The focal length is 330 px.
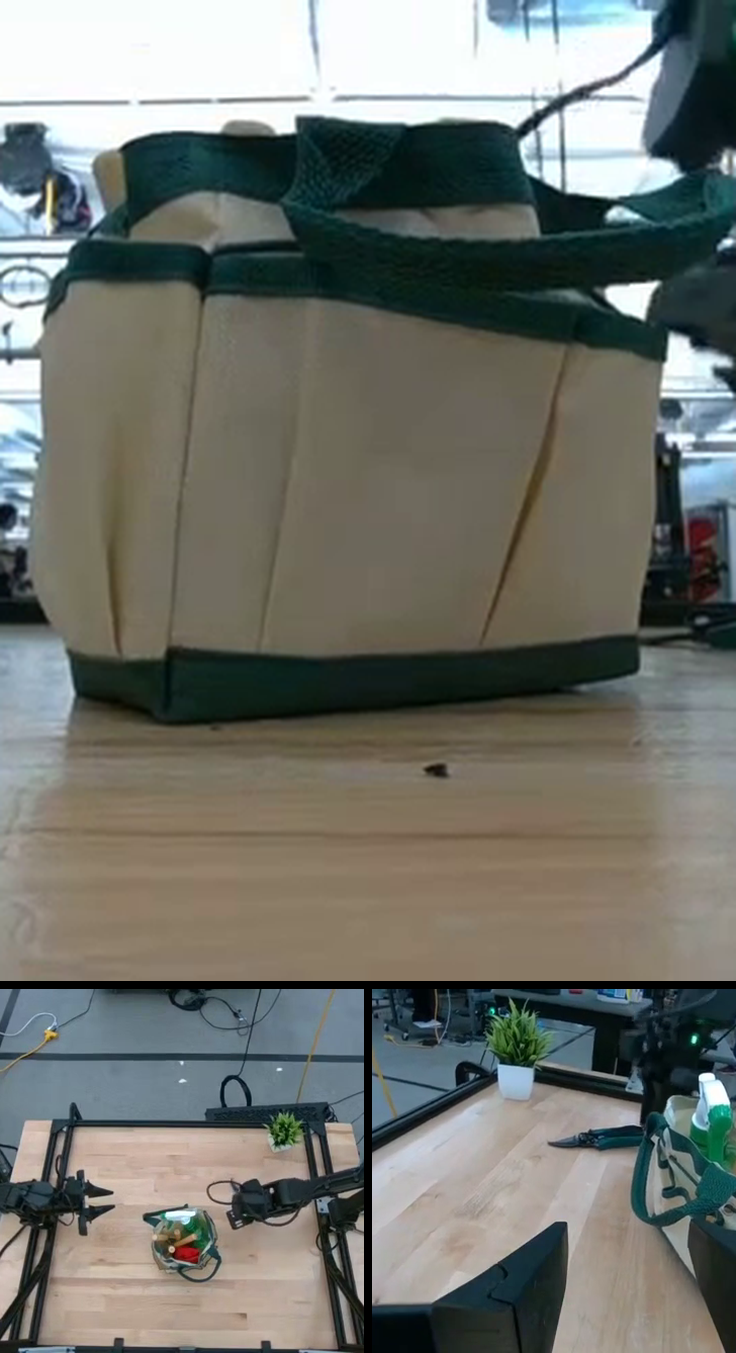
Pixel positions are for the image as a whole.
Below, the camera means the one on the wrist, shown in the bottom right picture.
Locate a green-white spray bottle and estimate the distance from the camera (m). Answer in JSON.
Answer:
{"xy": [712, 1113], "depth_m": 0.210}

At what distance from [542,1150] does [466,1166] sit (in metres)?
0.113

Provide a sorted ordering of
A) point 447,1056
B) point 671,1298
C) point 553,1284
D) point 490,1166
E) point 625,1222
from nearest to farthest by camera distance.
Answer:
point 553,1284
point 671,1298
point 625,1222
point 490,1166
point 447,1056

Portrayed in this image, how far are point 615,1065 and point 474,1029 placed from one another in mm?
4300

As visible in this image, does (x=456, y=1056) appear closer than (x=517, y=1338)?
No

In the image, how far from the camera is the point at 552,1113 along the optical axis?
0.623 metres

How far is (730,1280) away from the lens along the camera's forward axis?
0.244ft

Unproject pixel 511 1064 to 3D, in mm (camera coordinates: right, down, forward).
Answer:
(-75, -197, 621)

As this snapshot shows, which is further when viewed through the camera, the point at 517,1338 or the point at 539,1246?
the point at 539,1246

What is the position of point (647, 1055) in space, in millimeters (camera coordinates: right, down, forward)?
(123, -152, 418)

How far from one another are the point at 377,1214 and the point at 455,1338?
364 millimetres

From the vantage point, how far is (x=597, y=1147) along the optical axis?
0.510 meters

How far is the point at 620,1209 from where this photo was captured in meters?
0.388

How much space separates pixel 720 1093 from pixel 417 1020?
17.024 ft

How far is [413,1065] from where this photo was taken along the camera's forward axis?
3.580 metres

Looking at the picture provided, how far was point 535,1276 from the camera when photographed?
71 millimetres

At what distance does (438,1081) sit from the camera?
3.244m

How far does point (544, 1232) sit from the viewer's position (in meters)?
0.099
